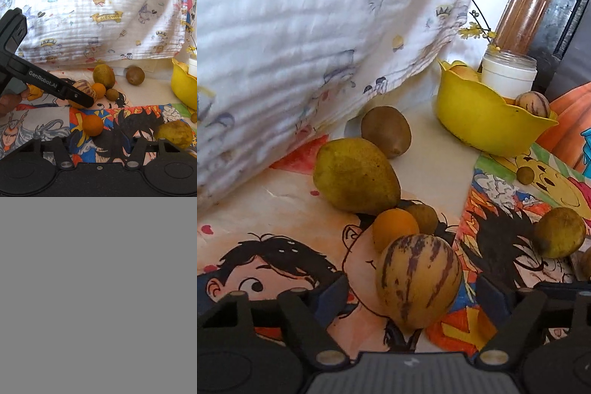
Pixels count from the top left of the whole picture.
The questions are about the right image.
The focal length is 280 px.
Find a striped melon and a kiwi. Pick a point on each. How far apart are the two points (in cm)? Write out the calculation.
Striped melon: pixel (418, 281), depth: about 13.2 cm
Kiwi: pixel (386, 131), depth: about 27.5 cm
Difference in the image plane: about 11.7 cm
Depth difference = 27.5 - 13.2 = 14.3 cm
Total distance = sqrt(difference in the image plane^2 + depth difference^2) = sqrt(11.7^2 + 14.3^2) = 18.5 cm
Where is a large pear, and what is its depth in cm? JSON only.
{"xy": [356, 174], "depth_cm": 18.5}
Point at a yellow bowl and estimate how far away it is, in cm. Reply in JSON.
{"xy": [489, 125], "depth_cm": 35.4}
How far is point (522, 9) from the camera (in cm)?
40.4
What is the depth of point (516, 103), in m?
0.34
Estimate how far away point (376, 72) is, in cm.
22.5
